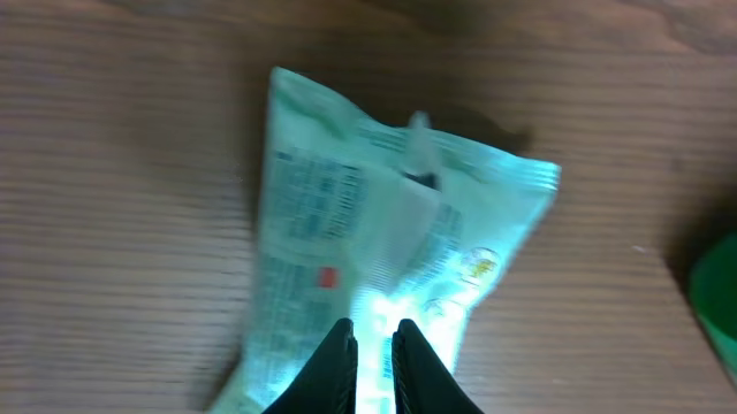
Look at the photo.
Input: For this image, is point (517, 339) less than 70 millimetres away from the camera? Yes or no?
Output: No
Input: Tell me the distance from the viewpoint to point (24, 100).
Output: The camera is 4.2 inches from point (24, 100).
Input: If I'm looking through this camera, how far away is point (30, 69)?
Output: 4.2 inches from the camera.
